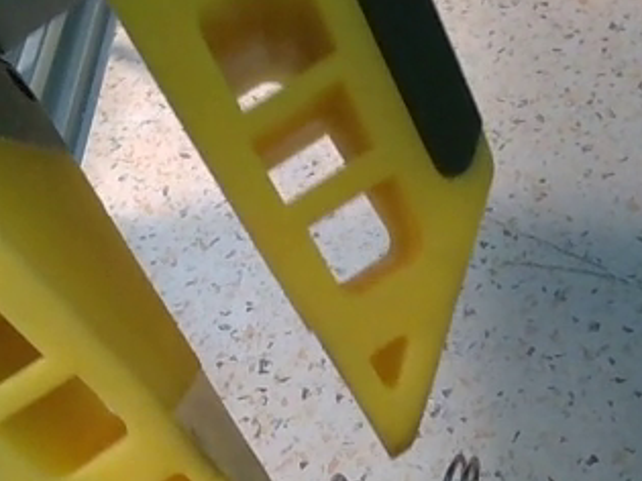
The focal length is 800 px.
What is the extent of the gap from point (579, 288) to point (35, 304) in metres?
0.194

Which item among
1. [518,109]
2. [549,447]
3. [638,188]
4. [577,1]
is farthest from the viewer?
[577,1]

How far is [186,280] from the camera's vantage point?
0.280 m

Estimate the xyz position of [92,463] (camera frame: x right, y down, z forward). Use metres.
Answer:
(-0.025, 0.024, 0.084)

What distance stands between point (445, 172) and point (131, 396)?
4.0cm

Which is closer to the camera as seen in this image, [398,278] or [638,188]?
[398,278]

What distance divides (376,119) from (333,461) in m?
0.164

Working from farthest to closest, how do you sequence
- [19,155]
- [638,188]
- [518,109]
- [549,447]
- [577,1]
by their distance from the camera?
[577,1]
[518,109]
[638,188]
[549,447]
[19,155]

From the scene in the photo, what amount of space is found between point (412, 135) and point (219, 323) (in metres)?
0.193

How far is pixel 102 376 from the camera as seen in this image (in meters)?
0.080

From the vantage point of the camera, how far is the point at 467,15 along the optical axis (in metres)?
0.325

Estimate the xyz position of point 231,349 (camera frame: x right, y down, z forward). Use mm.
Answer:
(-29, 36, 258)

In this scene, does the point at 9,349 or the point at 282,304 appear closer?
the point at 9,349

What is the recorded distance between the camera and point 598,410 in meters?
0.214

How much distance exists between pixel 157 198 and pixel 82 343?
0.235 m

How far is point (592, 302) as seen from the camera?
0.770ft

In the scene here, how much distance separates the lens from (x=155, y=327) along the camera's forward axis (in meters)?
0.103

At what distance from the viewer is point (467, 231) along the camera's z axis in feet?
0.281

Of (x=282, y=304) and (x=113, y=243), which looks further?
(x=282, y=304)

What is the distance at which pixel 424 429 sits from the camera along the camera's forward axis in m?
0.224

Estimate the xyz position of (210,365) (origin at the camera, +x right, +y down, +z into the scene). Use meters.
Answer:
(-0.036, 0.041, 0.256)

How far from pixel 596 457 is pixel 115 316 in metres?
0.159

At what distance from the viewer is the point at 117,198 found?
1.033ft
